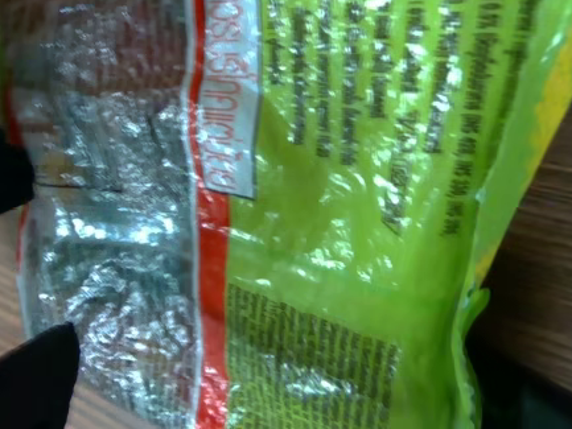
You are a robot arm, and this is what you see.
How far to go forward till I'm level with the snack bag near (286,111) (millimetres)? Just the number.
14

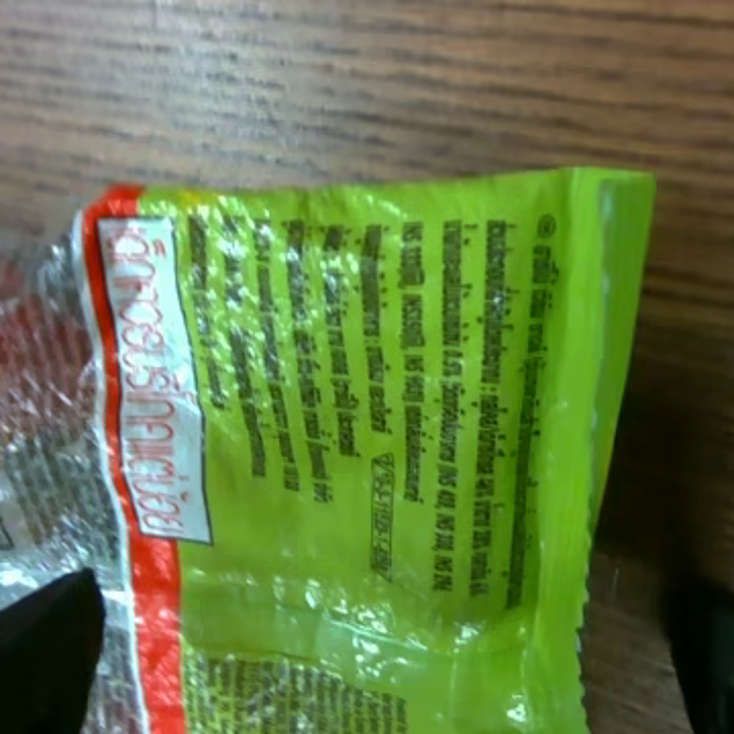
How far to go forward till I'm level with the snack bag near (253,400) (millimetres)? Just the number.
9

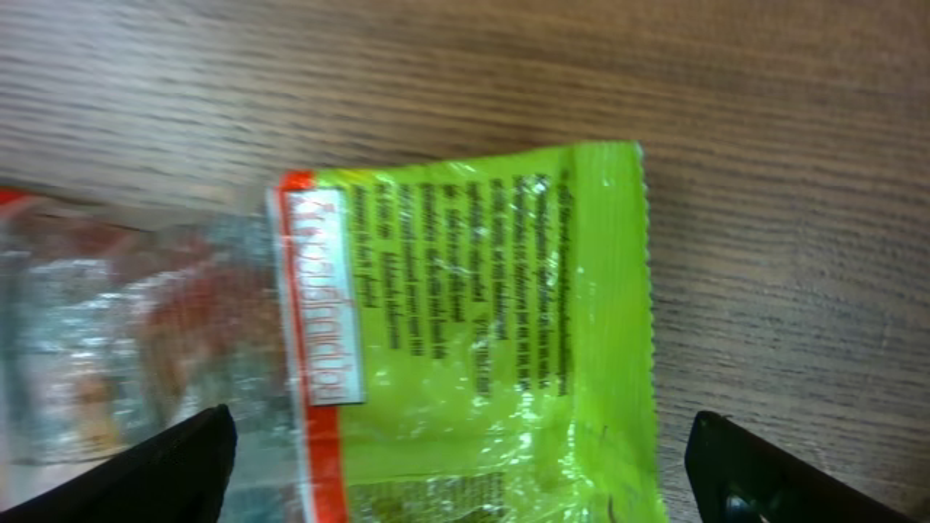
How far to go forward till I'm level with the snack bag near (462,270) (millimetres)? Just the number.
27

